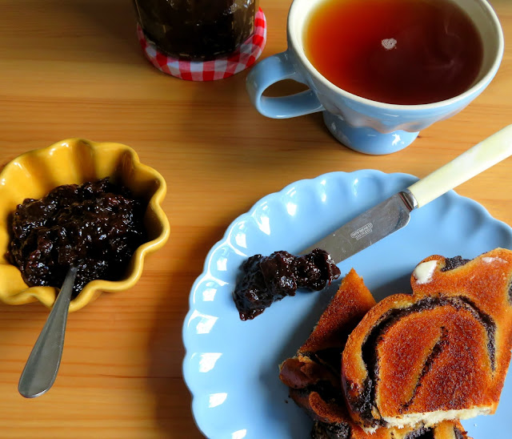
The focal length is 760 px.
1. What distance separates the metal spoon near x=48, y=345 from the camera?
391 mm
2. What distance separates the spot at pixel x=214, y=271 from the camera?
443 mm
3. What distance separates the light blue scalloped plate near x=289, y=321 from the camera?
439 mm
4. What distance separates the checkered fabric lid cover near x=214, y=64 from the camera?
524 mm
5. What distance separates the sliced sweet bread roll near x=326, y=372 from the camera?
412 mm
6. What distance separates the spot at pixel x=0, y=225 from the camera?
430 mm
